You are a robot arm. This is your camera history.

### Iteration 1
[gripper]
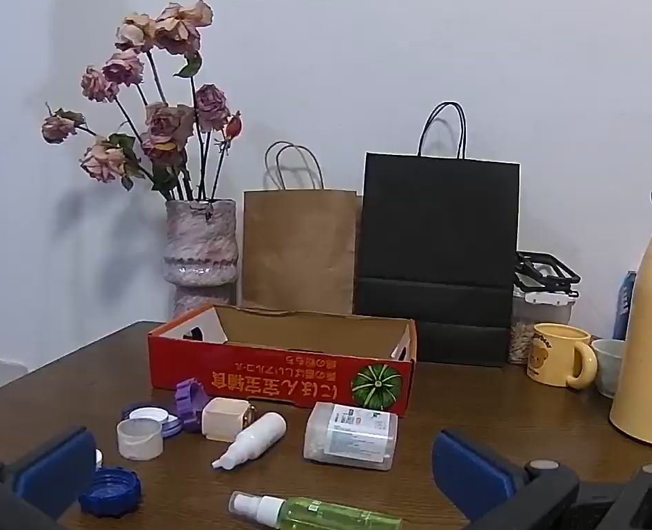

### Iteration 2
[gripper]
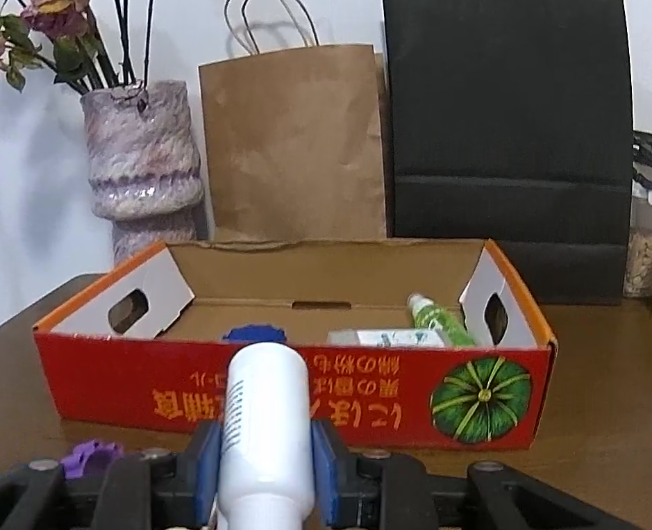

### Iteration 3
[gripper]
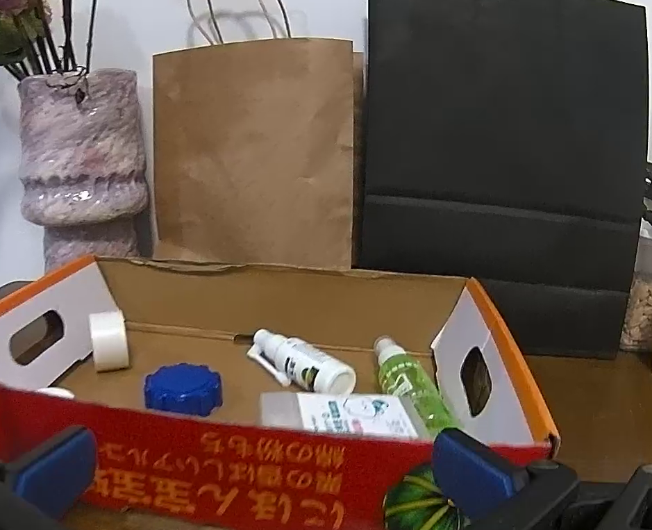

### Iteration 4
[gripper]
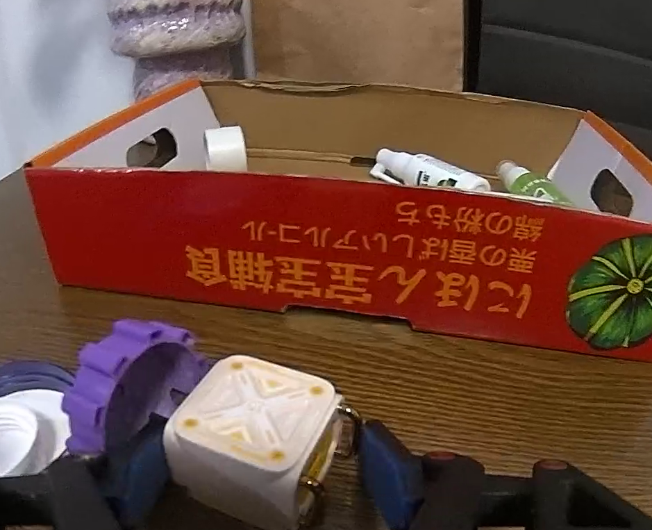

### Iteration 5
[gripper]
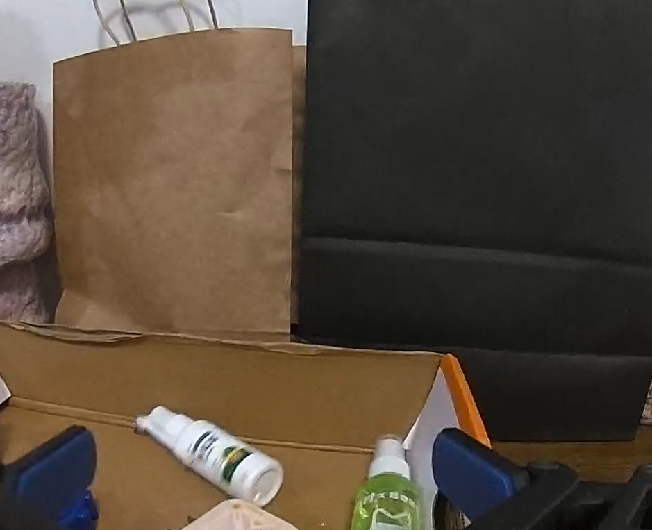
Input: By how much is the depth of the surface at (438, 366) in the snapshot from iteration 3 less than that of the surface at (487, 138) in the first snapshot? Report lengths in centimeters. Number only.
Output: 50.4
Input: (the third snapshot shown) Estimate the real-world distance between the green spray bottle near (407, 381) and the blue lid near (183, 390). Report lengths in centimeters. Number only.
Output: 14.4
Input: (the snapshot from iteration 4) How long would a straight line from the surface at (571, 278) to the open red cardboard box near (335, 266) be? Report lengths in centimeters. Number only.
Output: 10.2
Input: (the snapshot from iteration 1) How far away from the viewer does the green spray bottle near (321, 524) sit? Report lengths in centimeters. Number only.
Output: 33.1
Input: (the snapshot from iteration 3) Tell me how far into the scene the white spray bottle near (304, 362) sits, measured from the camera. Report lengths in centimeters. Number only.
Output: 35.2
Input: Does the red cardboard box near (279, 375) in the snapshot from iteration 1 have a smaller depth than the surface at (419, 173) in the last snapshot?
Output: Nope
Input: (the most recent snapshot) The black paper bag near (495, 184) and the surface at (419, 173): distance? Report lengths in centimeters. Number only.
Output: 4.6
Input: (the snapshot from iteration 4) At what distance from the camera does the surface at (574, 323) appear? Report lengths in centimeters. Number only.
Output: 21.2
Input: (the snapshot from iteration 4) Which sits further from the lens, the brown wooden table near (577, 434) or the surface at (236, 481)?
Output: brown wooden table near (577, 434)
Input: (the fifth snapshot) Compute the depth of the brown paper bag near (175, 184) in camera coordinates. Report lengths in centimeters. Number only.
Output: 35.4
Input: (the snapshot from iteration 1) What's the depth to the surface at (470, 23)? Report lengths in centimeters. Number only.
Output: 86.8
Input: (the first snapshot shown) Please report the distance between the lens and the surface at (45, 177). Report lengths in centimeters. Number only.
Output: 102.9
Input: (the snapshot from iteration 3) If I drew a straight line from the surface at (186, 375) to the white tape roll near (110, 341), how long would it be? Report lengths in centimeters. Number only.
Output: 6.7
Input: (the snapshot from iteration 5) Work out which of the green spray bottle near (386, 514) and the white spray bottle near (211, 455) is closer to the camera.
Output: green spray bottle
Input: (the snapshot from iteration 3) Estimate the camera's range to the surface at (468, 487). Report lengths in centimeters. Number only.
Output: 10.9
